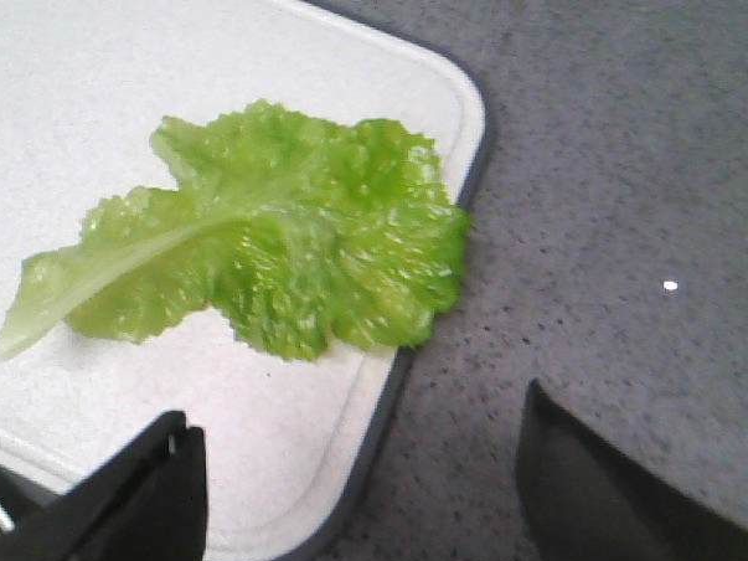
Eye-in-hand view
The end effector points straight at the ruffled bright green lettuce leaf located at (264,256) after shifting 34 millimetres left and 2 millimetres up.
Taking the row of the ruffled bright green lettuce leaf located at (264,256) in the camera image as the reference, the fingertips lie below it.
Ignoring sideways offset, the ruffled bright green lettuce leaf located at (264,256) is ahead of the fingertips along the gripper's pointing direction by 113 millimetres.
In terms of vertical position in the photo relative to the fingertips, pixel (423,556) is further down.
